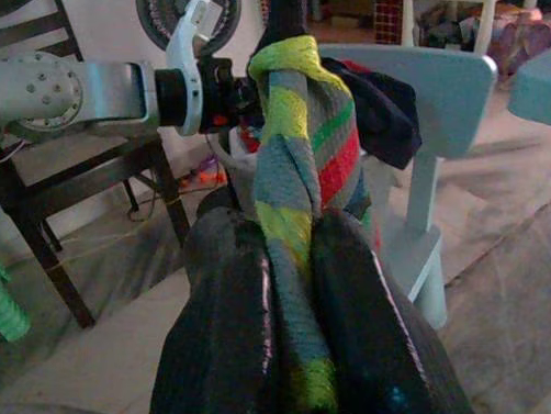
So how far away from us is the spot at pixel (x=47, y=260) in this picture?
Somewhere near 111.7 cm.
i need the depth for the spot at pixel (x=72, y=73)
About 31.2 cm.
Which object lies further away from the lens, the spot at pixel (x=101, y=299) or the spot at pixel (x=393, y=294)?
The spot at pixel (x=101, y=299), by depth.
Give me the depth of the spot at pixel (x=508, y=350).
The camera is 102.7 cm from the spot at pixel (x=508, y=350).
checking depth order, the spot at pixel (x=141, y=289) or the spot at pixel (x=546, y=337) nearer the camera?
Going with the spot at pixel (x=546, y=337).
